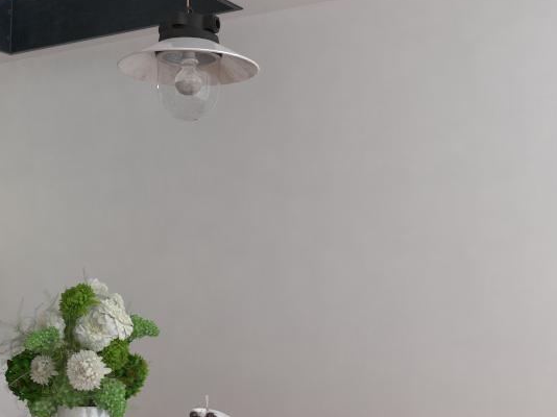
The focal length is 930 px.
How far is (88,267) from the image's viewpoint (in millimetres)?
4812

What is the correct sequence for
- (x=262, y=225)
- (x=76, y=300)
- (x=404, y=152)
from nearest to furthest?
1. (x=76, y=300)
2. (x=404, y=152)
3. (x=262, y=225)

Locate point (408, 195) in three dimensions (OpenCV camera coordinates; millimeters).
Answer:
(548, -55, 3902)

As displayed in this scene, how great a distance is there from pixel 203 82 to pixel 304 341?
6.47 ft

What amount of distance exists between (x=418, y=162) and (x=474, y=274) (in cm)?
53

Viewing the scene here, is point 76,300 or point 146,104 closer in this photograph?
point 76,300

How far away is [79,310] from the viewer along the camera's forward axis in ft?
6.37

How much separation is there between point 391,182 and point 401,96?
1.22 ft

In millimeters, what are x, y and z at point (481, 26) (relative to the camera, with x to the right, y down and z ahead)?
(833, -746, 3806)

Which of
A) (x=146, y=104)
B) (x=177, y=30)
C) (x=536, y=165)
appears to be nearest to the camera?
(x=177, y=30)

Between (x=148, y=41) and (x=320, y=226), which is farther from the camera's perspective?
(x=148, y=41)

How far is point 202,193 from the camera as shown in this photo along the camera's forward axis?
14.7 feet

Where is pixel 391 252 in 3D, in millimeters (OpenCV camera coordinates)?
(480, 188, 3917)

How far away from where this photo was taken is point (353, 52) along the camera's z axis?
13.5ft

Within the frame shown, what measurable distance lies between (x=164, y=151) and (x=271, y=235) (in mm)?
771

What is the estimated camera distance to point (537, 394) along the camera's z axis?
11.6 ft

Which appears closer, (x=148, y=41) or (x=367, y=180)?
(x=367, y=180)

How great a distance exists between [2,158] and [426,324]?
270 cm

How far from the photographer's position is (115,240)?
4733mm

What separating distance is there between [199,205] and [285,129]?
0.58 meters

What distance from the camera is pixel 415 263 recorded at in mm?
3855

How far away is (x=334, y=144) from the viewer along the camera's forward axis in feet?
13.5

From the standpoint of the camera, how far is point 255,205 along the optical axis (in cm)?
430
